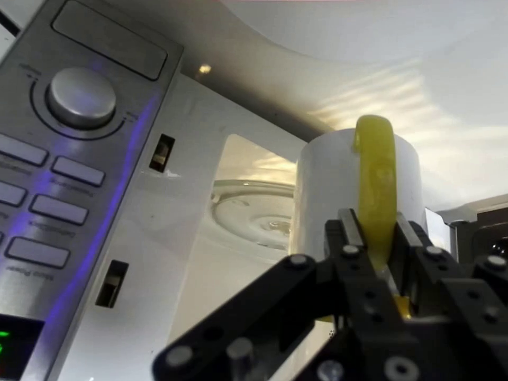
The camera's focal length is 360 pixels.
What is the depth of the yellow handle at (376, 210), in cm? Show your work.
Real size ≈ 7.3 cm
Endpoints: (373, 115), (379, 269)
Size in pixels = sqrt((379 - 373)^2 + (269 - 115)^2) = 154 px
Distance = focal length * real size / size in pixels = 360 * 7.3 / 154 = 17.1 cm
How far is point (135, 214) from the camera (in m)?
0.224
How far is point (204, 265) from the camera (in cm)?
51.9
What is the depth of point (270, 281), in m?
0.110
